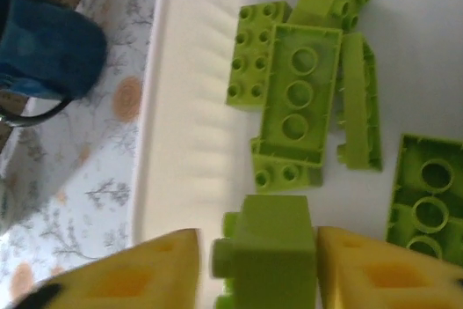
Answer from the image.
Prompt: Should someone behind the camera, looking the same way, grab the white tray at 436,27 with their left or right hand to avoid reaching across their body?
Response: right

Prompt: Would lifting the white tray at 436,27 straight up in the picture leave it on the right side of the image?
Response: yes

